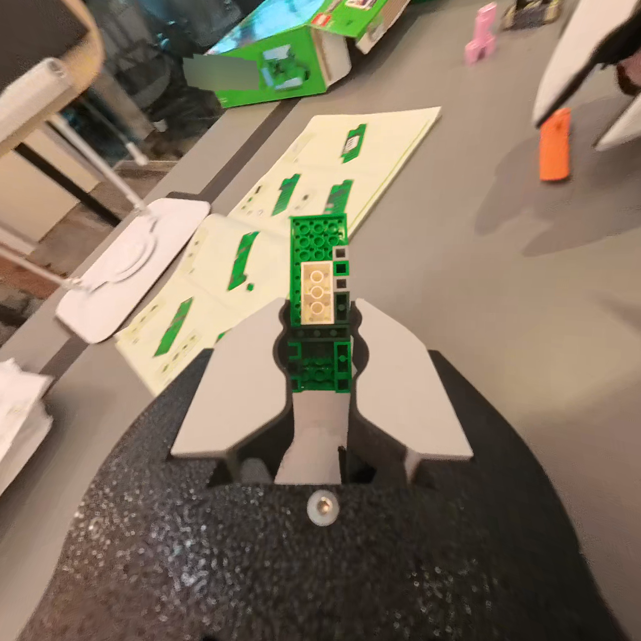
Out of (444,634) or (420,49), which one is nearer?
(444,634)

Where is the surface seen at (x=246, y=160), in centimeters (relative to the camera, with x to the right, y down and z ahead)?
(-10.9, -23.6, 39.6)

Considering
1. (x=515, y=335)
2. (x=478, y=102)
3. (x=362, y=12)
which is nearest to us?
(x=515, y=335)

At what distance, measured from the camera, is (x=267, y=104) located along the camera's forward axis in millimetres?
472

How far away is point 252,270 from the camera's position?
9.89 inches

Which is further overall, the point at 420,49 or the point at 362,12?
the point at 420,49

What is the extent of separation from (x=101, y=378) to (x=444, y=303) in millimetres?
333

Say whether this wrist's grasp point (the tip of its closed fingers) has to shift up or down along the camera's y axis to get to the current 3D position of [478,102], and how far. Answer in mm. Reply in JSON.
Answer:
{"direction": "up", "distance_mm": 210}

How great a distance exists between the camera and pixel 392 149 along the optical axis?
282 mm

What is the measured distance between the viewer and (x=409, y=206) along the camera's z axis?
0.238 m

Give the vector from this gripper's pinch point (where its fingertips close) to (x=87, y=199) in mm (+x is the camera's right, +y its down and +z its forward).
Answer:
(-1007, -513, 1018)

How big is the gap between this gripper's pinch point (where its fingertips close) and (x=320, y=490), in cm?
10.1

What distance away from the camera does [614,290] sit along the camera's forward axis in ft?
0.498

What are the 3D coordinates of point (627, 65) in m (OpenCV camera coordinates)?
(0.204, -0.169, 0.178)

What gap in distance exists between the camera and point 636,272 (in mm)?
152

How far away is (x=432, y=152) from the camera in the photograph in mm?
261

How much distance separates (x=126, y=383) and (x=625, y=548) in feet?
1.140

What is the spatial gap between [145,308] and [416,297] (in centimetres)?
29.1

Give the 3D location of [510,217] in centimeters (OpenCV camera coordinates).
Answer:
(14.0, -7.6, 19.7)

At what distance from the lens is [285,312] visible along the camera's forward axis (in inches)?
4.74

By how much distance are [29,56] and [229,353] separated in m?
0.370

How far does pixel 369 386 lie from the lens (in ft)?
0.262

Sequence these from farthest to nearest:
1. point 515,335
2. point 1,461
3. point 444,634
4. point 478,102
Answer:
point 478,102, point 1,461, point 515,335, point 444,634

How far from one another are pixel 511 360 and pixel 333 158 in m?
0.282

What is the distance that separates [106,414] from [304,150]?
0.368m

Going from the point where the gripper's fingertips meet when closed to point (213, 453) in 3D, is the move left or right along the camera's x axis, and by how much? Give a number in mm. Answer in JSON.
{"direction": "left", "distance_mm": 25}
